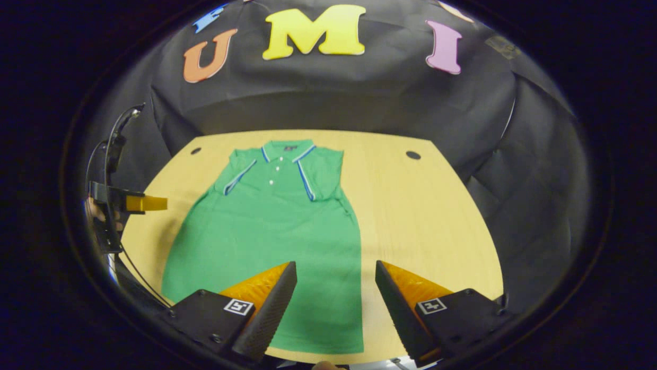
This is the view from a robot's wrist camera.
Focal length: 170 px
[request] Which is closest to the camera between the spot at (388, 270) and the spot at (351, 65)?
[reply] Looks like the spot at (388, 270).
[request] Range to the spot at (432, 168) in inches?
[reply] Approximately 18.3 in.
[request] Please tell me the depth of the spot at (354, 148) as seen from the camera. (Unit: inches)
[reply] Close to 21.0 in.
